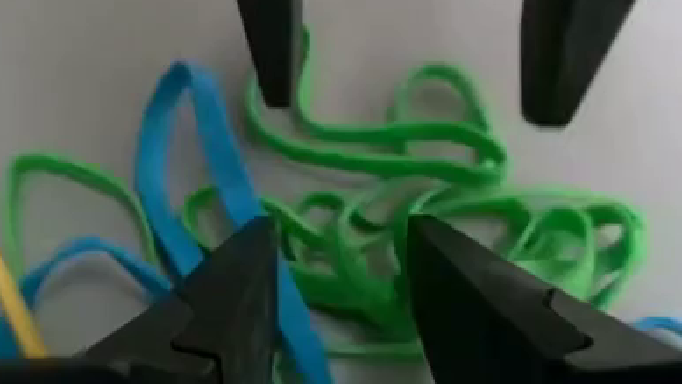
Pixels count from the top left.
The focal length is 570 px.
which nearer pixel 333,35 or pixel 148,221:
Pixel 148,221.
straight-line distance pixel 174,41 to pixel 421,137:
68 mm.
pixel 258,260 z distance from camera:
84 mm.
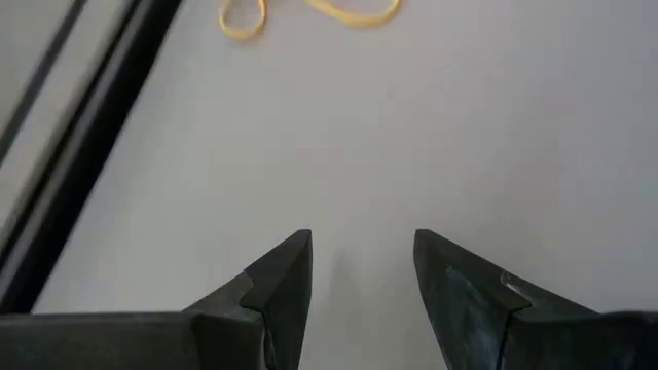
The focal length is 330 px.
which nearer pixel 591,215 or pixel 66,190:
Pixel 591,215.
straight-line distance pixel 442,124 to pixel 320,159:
62 mm.
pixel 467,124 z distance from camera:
160 mm.
